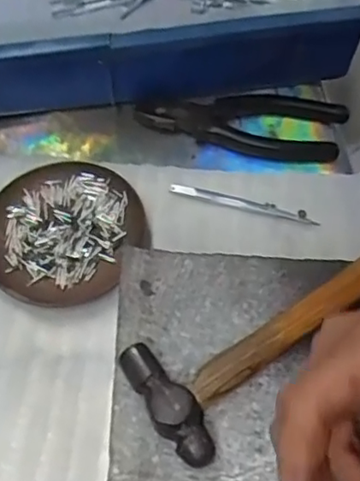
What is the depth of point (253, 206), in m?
0.43
